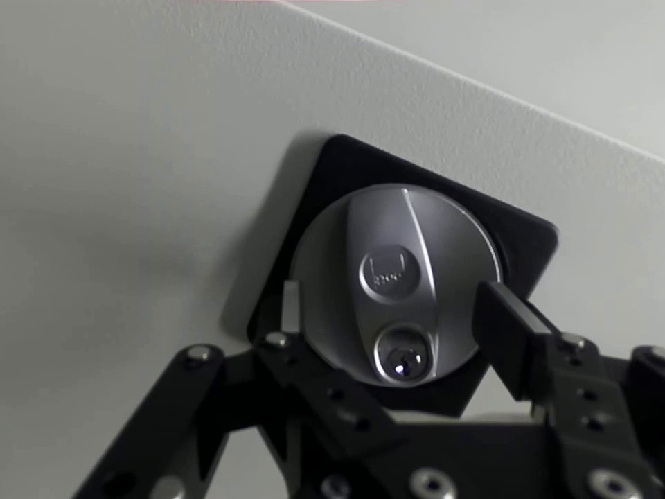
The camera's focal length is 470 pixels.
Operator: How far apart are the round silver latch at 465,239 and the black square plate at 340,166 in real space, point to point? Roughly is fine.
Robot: about 2 inches
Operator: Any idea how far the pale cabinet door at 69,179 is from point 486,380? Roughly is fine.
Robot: about 8 inches
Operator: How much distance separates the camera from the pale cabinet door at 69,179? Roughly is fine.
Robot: about 8 inches
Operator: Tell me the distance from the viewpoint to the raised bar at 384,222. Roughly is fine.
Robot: about 7 inches
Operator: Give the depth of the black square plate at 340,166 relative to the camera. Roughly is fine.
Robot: about 7 inches
